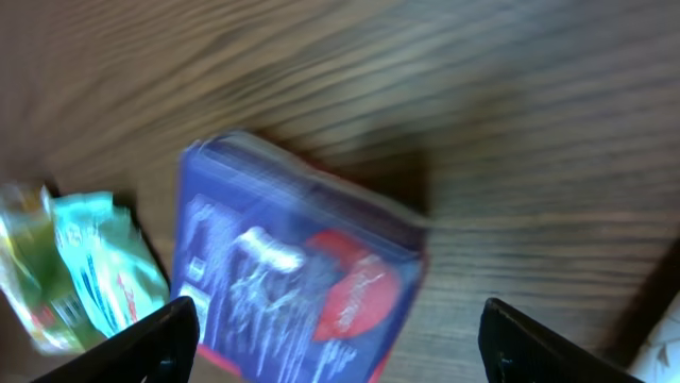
For the next grasp on the green packet at (119,281), shift left or shift right? Use a full sentence. To line up with the green packet at (119,281), the gripper must shift left.
how far ahead along the gripper direction is the green packet at (119,281)
Use a full sentence. For the fingertips to be even with the green packet at (119,281), the arm must advance 4.8 inches.
fingers to the purple packet at (299,269) how far
Use a full sentence. Right now, the purple packet at (299,269) is 2.3 inches from the gripper tips.
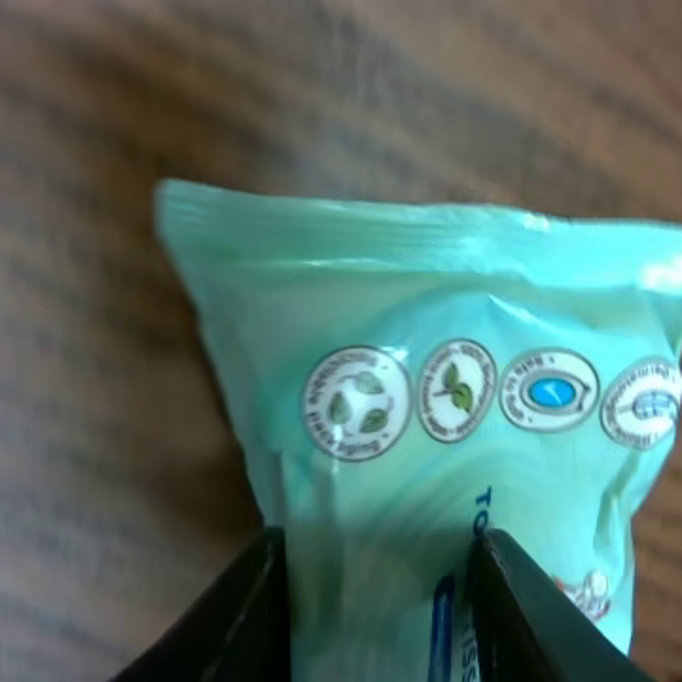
how far ahead along the gripper direction is the green packet at (446,340)
Use a full sentence. For the fingertips to be even with the green packet at (446,340), the arm must advance 0.3 inches.
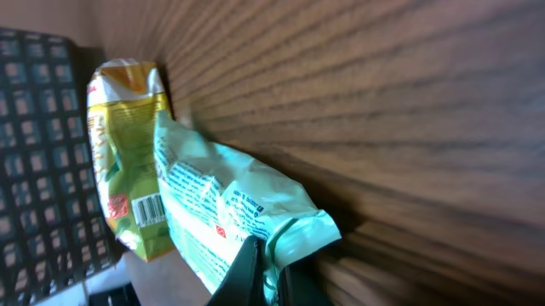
how far ahead along the gripper direction is the wipes packet at (125,92)
Use a full sentence. For the fingertips to be even with the wipes packet at (125,92), the arm must advance 4.2 inches.
